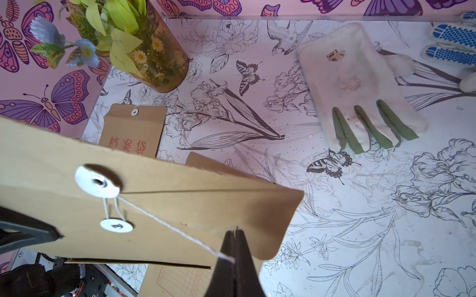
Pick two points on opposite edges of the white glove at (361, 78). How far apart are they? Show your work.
Physical size: about 25.6 cm
Opposite edges: (343, 25), (385, 148)
Size in pixels = sqrt((385 - 343)^2 + (148 - 25)^2) = 130 px
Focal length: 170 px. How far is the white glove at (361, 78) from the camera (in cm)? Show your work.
Depth = focal length * physical size / size in pixels = 170 * 25.6 / 130 = 33.5 cm
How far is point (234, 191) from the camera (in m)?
0.098
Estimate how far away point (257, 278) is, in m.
0.063
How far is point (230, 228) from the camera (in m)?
0.114
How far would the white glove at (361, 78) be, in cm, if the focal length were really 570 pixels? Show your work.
Depth = focal length * physical size / size in pixels = 570 * 25.6 / 130 = 112.2 cm
